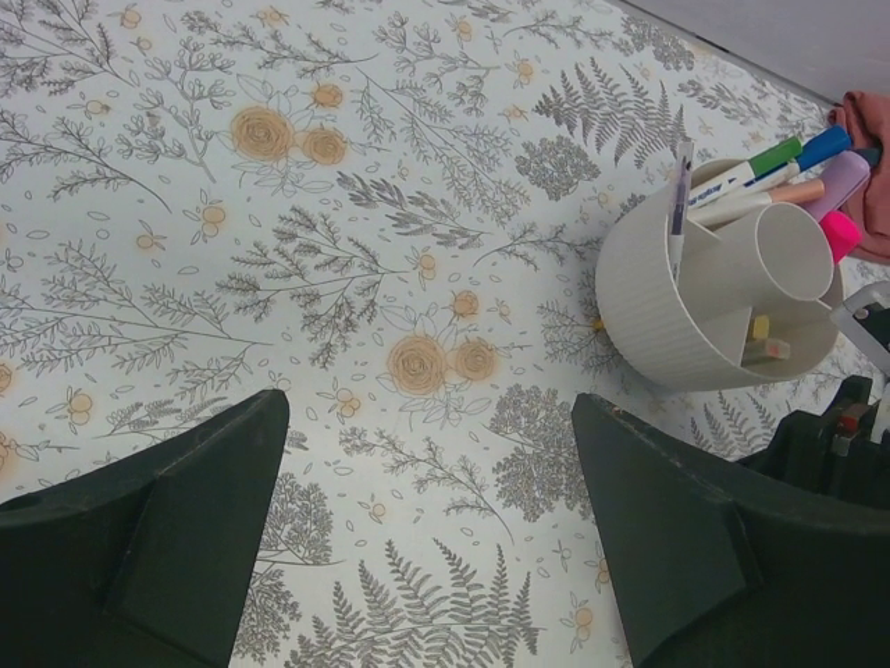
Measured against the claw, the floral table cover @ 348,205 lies left.
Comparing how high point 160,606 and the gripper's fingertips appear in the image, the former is lower.
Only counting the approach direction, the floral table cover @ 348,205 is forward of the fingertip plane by 9 in.
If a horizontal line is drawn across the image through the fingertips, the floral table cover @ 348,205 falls above it.
